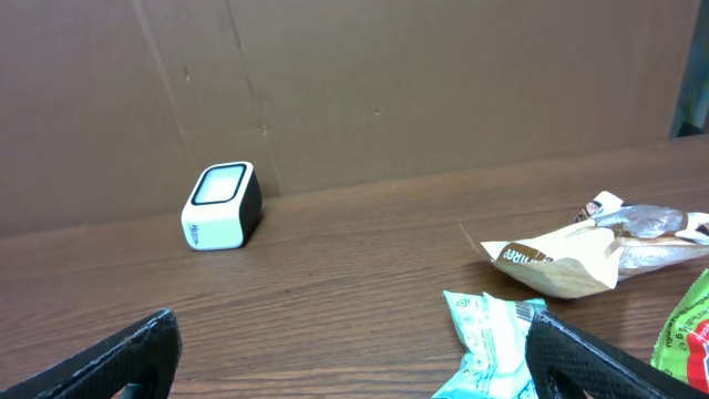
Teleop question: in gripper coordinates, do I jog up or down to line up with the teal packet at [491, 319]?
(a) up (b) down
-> b
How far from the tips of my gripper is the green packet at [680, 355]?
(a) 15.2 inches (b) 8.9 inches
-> b
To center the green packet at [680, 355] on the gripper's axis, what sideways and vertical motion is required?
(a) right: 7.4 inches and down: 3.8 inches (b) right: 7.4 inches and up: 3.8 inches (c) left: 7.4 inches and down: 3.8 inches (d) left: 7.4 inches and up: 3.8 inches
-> a
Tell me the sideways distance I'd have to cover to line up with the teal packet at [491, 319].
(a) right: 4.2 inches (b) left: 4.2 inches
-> a
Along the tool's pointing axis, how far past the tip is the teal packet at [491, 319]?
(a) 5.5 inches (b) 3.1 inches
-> a
